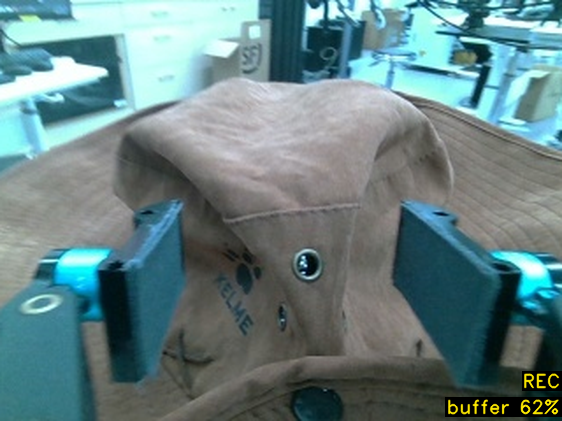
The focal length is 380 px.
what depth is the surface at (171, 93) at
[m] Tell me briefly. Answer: 3.01 m.
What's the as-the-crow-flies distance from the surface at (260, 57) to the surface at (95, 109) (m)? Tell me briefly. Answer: Around 1.46 m.
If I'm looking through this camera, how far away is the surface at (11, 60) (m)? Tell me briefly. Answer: 1.39 m or so.
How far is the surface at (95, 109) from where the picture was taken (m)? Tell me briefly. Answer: Roughly 2.61 m from the viewpoint.
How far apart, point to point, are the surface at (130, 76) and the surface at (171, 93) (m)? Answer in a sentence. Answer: My estimate is 0.38 m.
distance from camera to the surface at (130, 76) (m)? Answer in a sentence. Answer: It's 2.69 m away.
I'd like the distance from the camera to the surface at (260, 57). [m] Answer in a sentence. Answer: The depth is 3.28 m.
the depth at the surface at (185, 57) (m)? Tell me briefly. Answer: Maybe 2.98 m.
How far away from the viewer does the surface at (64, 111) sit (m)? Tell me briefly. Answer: Depth: 2.46 m.
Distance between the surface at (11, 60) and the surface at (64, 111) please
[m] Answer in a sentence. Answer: They're about 1.14 m apart.
